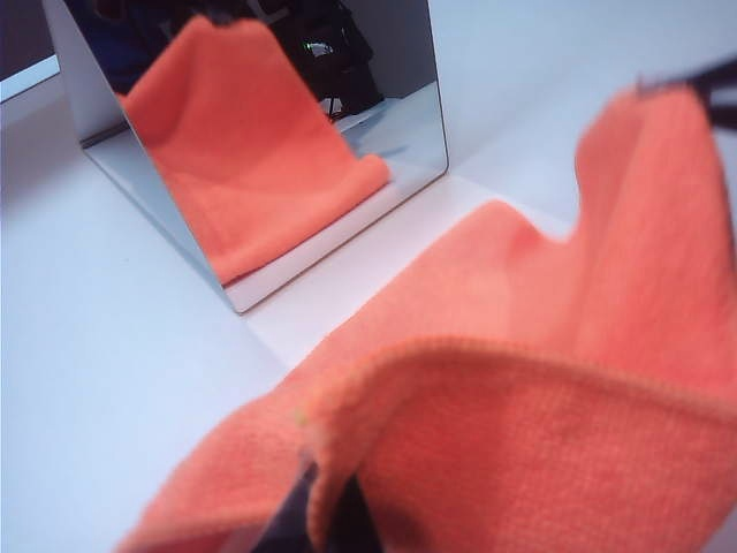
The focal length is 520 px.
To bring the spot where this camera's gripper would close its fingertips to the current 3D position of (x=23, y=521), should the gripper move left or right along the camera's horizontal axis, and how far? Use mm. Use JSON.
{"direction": "left", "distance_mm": 165}

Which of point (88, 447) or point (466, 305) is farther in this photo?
point (466, 305)

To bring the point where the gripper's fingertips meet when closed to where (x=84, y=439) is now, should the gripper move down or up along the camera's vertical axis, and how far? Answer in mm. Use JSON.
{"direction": "down", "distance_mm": 48}

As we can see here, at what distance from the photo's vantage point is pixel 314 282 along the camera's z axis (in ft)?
1.124

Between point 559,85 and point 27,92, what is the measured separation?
0.476 m

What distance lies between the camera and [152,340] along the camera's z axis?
0.316 metres

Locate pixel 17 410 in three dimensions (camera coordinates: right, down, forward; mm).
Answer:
(-199, 73, 290)

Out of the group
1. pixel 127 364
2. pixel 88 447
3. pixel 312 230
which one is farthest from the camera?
pixel 312 230

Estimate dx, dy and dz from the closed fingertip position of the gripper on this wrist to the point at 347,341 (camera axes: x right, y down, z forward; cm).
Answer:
(-0.9, 0.0, 21.5)

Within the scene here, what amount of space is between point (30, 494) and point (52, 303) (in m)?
0.120

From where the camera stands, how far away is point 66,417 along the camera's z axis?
28.8cm

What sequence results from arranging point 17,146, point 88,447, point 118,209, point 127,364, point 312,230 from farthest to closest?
1. point 17,146
2. point 118,209
3. point 312,230
4. point 127,364
5. point 88,447

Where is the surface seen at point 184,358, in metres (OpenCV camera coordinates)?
(-0.114, 0.048, 0.309)

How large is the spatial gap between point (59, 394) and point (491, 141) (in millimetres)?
350

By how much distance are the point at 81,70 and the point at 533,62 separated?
381 mm

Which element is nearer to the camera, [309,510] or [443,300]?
[309,510]

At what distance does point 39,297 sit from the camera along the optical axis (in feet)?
1.099

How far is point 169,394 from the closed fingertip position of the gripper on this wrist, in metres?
0.230

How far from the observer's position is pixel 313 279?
344 millimetres

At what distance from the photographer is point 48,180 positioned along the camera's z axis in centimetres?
39.9

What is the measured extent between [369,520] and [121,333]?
284 millimetres

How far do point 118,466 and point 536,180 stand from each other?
1.090 ft

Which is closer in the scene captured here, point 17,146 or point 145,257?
point 145,257

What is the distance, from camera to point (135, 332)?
320mm

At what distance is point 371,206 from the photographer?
0.373m

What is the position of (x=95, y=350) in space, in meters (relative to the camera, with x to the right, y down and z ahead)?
(-0.168, 0.043, 0.313)

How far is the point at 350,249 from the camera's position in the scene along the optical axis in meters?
0.359
